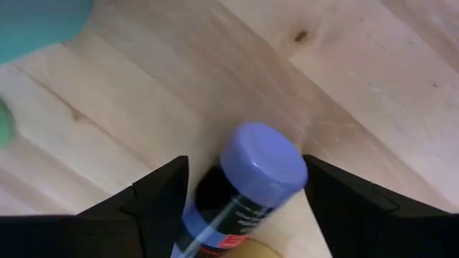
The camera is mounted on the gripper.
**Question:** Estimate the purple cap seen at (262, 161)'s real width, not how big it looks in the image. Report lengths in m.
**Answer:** About 0.03 metres

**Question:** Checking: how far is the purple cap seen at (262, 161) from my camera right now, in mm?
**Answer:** About 82 millimetres

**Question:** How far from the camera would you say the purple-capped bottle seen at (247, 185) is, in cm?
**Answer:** About 8 centimetres

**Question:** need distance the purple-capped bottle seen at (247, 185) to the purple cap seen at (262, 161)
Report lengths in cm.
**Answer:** About 1 centimetre

